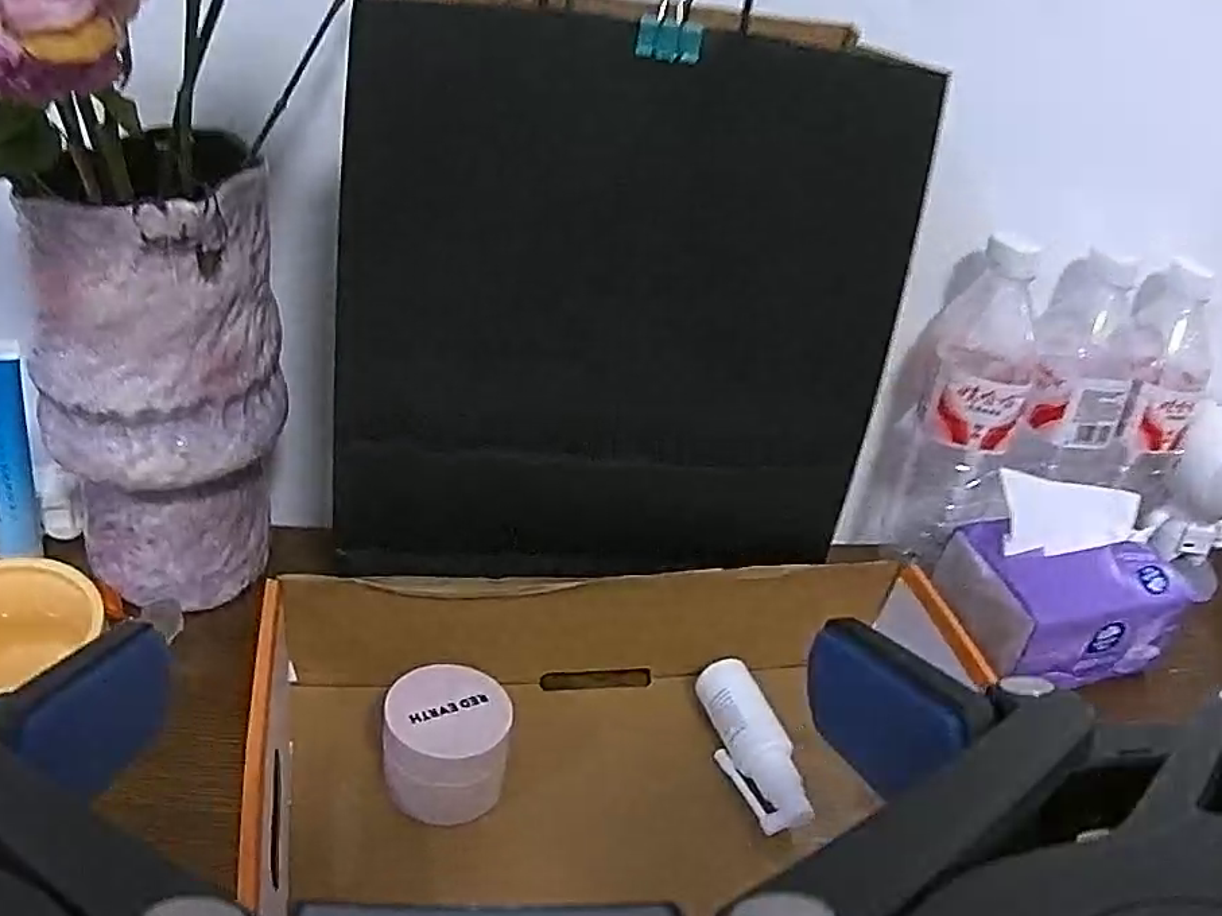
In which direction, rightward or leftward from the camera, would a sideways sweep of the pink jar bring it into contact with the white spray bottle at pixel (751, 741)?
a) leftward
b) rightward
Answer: b)
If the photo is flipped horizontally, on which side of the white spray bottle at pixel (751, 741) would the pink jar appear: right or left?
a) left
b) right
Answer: b)
